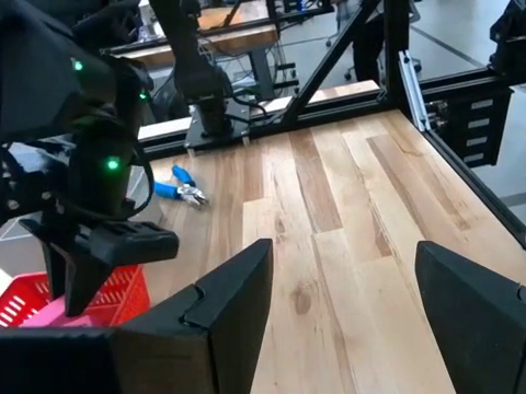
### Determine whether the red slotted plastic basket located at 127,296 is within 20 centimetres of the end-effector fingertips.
No.

